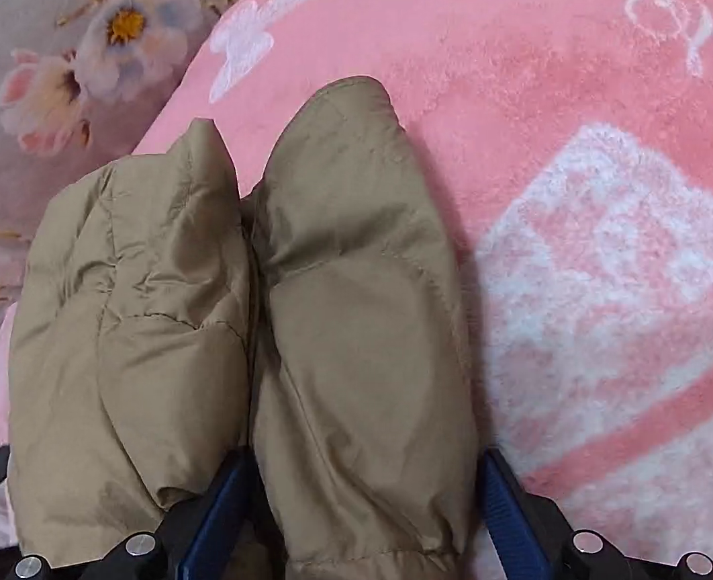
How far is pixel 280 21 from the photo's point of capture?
426mm

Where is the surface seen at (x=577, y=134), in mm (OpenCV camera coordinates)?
(80, -61, 132)

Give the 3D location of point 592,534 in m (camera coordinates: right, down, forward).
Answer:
(0.049, 0.048, 0.065)

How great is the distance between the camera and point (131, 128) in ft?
2.094

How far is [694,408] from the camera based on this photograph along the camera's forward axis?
7.8 cm

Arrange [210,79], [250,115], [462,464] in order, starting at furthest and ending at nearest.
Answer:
[210,79] → [250,115] → [462,464]

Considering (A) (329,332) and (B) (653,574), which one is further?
(A) (329,332)

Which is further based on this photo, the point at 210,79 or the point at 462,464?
the point at 210,79

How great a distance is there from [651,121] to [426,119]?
102 millimetres

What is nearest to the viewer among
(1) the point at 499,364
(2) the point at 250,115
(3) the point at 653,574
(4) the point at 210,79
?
(3) the point at 653,574

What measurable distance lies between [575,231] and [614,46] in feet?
0.335

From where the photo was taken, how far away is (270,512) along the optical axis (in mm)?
103

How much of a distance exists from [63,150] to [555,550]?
2.690ft

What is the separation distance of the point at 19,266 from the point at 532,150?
1.002 metres

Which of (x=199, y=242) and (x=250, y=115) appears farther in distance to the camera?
(x=250, y=115)

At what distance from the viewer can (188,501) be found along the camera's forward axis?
88mm

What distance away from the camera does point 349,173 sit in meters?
0.136

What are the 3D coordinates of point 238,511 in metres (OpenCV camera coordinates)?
(-0.031, 0.057, 0.095)

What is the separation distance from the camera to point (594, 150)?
12.5 cm

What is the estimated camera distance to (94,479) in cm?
9.8

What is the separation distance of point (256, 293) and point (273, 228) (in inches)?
0.95

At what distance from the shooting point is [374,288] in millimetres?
119

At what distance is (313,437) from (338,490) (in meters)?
0.016
